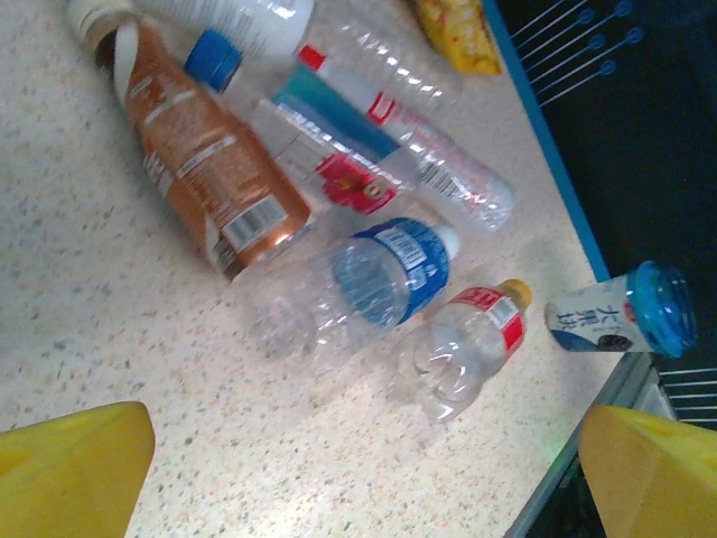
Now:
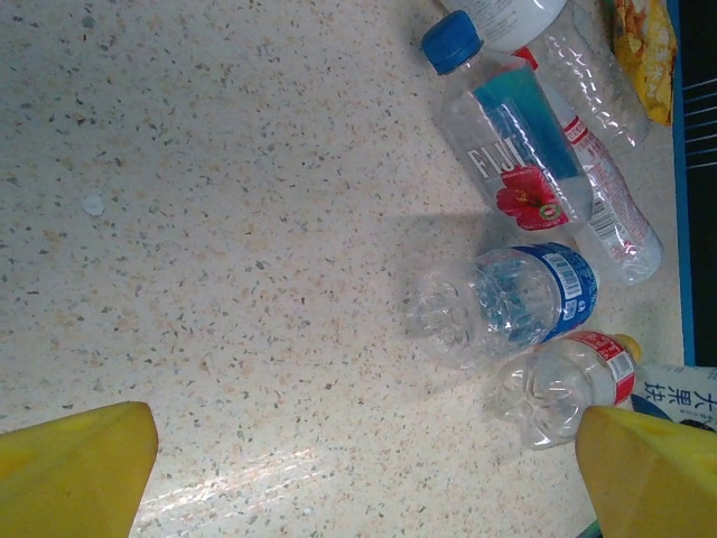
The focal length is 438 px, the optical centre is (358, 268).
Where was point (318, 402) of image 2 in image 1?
[181, 462]
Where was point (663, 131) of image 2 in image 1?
[498, 80]
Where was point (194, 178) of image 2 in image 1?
out of view
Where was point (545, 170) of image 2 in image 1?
[349, 154]
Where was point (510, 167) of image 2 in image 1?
[319, 161]
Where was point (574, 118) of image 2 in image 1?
[377, 96]
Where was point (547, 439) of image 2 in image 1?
[449, 409]
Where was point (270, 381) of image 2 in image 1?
hidden
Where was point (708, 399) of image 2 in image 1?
[610, 311]
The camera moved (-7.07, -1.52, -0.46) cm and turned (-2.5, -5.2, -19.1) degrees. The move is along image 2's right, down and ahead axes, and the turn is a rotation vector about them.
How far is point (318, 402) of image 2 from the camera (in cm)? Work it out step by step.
Same point in image 1: (181, 462)
Lens distortion: small
Without the rotation = (181, 462) rotated by (2.5, 5.2, 19.1) degrees = (180, 375)
Shift in x = 180 - 318 = -138 px
Pixels from centre = 180 - 358 = -178 px
Depth = (focal length * move right - pixels from centre * move ahead) / shift = (438 * (-7.07) - (-178) * (-0.46)) / (-138) = (-3096.66 - 81.88) / (-138) = -3178.54 / (-138) = 23.0 cm
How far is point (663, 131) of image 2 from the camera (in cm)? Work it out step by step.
Same point in image 1: (498, 80)
Lens distortion: small
Without the rotation = (498, 80) rotated by (2.5, 5.2, 19.1) degrees = (607, 116)
Shift in x = 607 - 663 = -56 px
Pixels from centre = 607 - 358 = 249 px
Depth = (focal length * move right - pixels from centre * move ahead) / shift = (438 * (-7.07) - 249 * (-0.46)) / (-56) = (-3096.66 - (-114.54)) / (-56) = -2982.12 / (-56) = 53.3 cm
